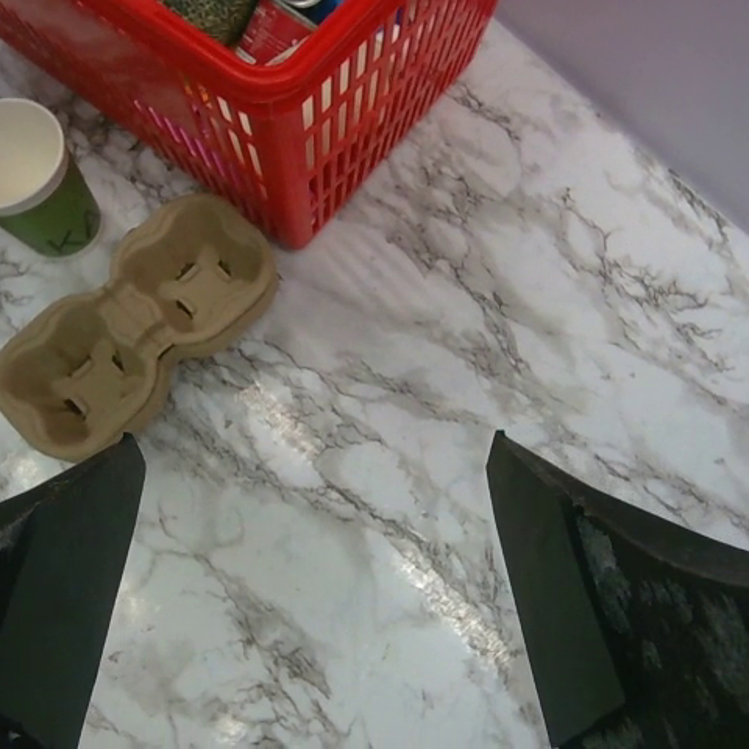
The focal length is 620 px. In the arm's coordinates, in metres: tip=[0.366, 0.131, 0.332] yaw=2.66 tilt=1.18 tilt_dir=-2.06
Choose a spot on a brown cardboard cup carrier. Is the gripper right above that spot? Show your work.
Brown cardboard cup carrier: pixel (81, 378)
Where the gripper would land: (330, 537)
Offset right in the image ≈ -0.185 m
Offset up in the image ≈ 0.117 m
Image right, in the arm's axes = (cos(yaw), sin(yaw)) = (cos(2.66), sin(2.66)) = (-0.886, 0.463)
Image up, in the arm's axes = (-sin(yaw), cos(yaw)) = (-0.463, -0.886)
Move = offset right × image right + offset up × image up = -0.185 × (-0.886, 0.463) + 0.117 × (-0.463, -0.886) = (0.110, -0.189) m
New position = tip + move = (0.366, 0.131) + (0.110, -0.189) = (0.476, -0.058) m
Distance to move = √(0.110² + (-0.189)²) = 0.219 m
Lined up (within 0.02 m)? 0.219 ≥ 0.02, so no
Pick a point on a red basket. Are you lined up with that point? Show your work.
Red basket: pixel (283, 139)
Where the gripper would land: (330, 537)
Offset right in the image ≈ -0.021 m
Offset up in the image ≈ 0.199 m
Image right, in the arm's axes = (cos(yaw), sin(yaw)) = (cos(2.66), sin(2.66)) = (-0.886, 0.463)
Image up, in the arm's axes = (-sin(yaw), cos(yaw)) = (-0.463, -0.886)
Move = offset right × image right + offset up × image up = -0.021 × (-0.886, 0.463) + 0.199 × (-0.463, -0.886) = (-0.074, -0.186) m
New position = tip + move = (0.366, 0.131) + (-0.074, -0.186) = (0.292, -0.055) m
Distance to move = √((-0.074)² + (-0.186)²) = 0.200 m
Lined up (within 0.02 m)? 0.200 ≥ 0.02, so no
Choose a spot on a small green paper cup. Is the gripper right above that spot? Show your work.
Small green paper cup: pixel (7, 164)
Where the gripper would land: (330, 537)
Offset right in the image ≈ -0.229 m
Offset up in the image ≈ 0.256 m
Image right, in the arm's axes = (cos(yaw), sin(yaw)) = (cos(2.66), sin(2.66)) = (-0.886, 0.463)
Image up, in the arm's axes = (-sin(yaw), cos(yaw)) = (-0.463, -0.886)
Move = offset right × image right + offset up × image up = -0.229 × (-0.886, 0.463) + 0.256 × (-0.463, -0.886) = (0.084, -0.333) m
New position = tip + move = (0.366, 0.131) + (0.084, -0.333) = (0.450, -0.202) m
Distance to move = √(0.084² + (-0.333)²) = 0.343 m
Lined up (within 0.02 m)? 0.343 ≥ 0.02, so no
